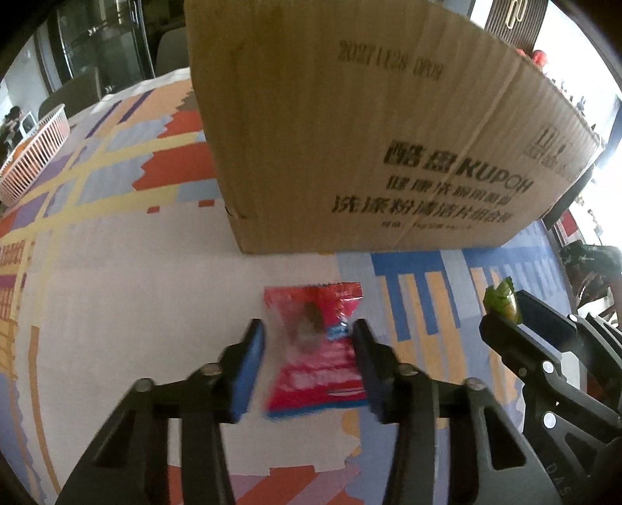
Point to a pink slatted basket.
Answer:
[33, 155]

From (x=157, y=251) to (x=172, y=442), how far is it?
134mm

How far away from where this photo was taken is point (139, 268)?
0.145m

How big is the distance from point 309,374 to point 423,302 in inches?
3.79

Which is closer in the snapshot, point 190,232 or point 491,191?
point 491,191

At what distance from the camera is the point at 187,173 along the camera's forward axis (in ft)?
0.617

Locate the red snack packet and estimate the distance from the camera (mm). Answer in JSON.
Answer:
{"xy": [317, 352], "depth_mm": 105}

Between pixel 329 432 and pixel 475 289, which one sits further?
pixel 475 289

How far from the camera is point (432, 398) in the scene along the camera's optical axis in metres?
0.058

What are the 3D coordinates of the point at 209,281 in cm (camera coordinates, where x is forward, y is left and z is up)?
(14.6, 6.4, -1.1)

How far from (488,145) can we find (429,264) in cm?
10.8

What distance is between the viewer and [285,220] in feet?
0.390

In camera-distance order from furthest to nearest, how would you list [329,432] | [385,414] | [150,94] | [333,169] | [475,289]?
[150,94]
[475,289]
[329,432]
[333,169]
[385,414]

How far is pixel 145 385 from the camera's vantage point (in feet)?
0.204

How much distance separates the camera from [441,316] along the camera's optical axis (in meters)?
0.147

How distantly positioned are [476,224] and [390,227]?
6.8 cm

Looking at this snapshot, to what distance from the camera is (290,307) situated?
4.61 inches

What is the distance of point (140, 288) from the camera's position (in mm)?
139

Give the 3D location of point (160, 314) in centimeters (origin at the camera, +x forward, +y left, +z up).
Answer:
(13.3, 9.7, -3.3)
